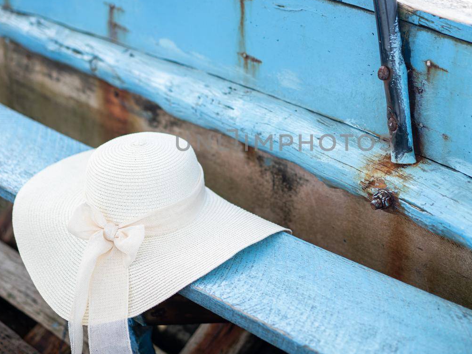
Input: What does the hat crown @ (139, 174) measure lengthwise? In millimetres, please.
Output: 172 millimetres
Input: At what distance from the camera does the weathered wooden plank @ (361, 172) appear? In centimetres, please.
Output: 161.5 centimetres
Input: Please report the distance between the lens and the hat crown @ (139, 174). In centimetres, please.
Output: 148.0 centimetres
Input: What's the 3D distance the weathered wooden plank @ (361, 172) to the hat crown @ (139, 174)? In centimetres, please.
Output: 36.6 centimetres
